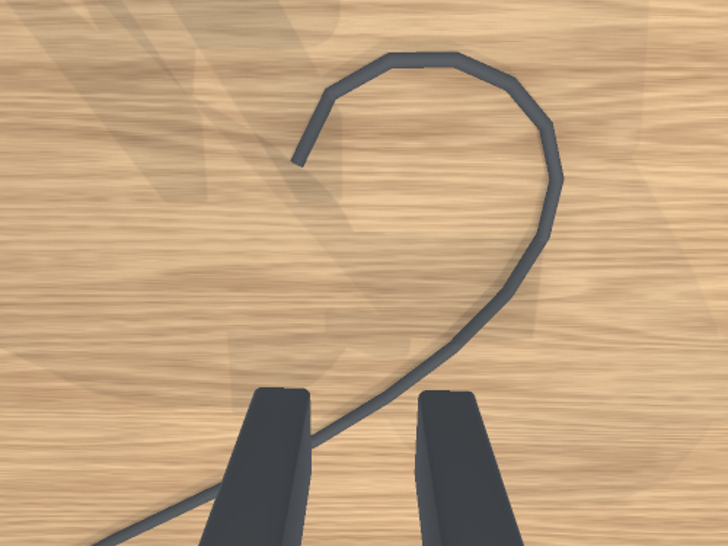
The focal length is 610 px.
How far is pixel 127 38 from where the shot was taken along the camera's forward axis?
0.145m

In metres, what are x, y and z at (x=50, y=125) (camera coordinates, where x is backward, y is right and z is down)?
(-0.151, -0.077, -0.036)

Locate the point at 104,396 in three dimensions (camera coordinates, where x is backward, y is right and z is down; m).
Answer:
(-0.173, -0.075, 0.036)

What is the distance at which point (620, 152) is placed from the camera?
0.153m

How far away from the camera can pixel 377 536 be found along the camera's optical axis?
18.9cm

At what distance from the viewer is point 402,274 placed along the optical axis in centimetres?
16.2

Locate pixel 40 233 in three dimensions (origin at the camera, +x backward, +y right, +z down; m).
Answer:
(-0.159, -0.085, -0.010)

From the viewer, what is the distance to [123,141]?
0.498 feet

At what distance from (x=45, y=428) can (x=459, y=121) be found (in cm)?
14.6

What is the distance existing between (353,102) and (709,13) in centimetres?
8.5

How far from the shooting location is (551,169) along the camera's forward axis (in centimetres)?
15.1

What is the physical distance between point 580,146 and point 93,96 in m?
0.120

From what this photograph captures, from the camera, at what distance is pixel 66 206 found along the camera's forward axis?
0.157 metres

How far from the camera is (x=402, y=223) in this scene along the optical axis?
158 millimetres

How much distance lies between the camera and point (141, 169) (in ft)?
0.505

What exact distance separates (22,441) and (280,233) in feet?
0.334
